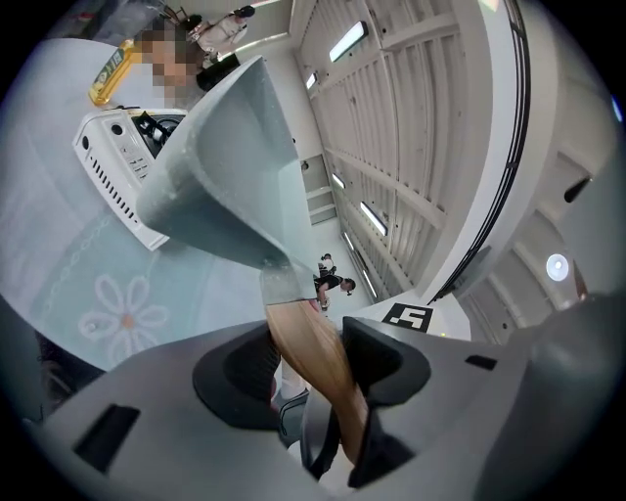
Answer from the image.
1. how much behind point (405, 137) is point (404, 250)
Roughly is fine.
Roughly 4 feet.
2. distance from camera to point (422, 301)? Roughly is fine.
Somewhere near 8 feet.
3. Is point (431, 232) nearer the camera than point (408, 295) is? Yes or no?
yes
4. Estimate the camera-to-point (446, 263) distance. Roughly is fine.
It's about 5 feet away.
